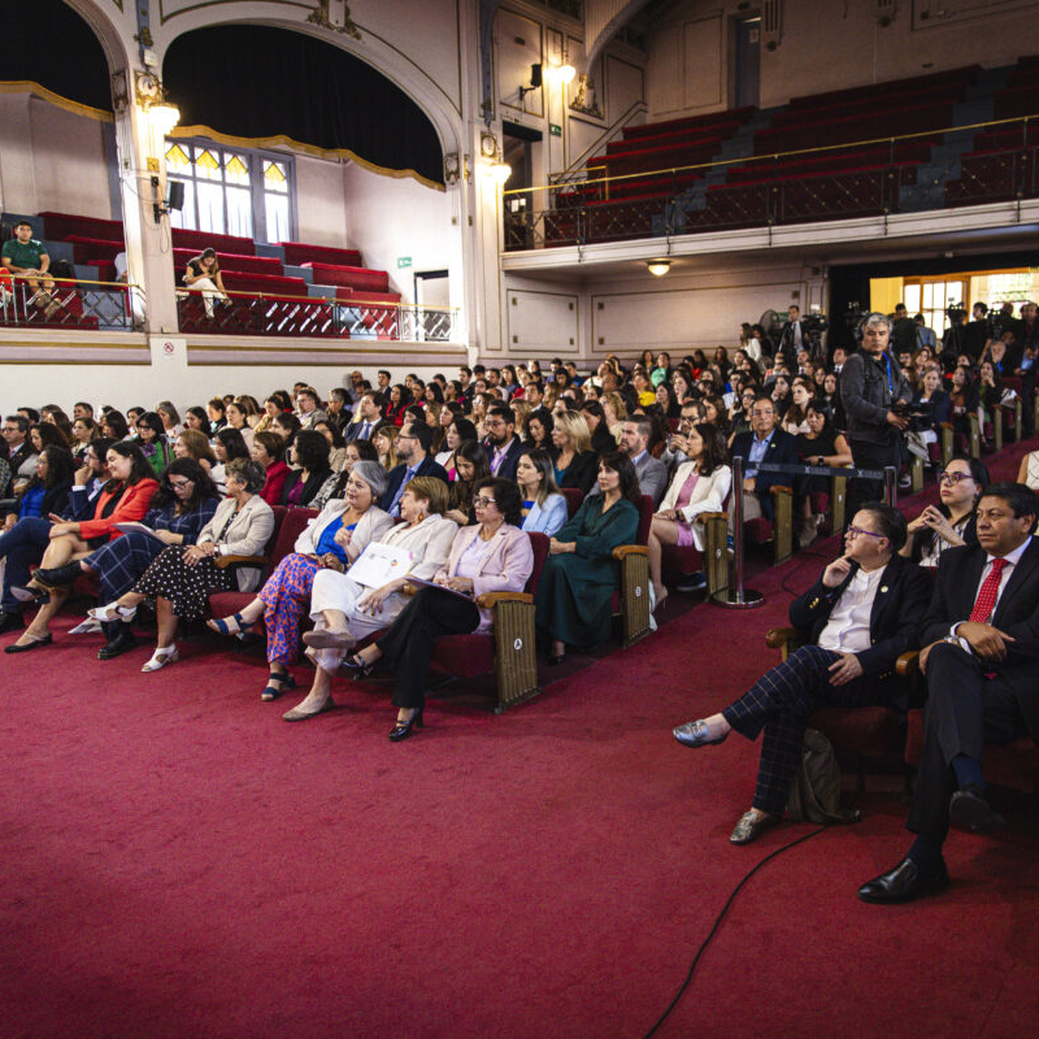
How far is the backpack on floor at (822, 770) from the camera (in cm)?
275.6
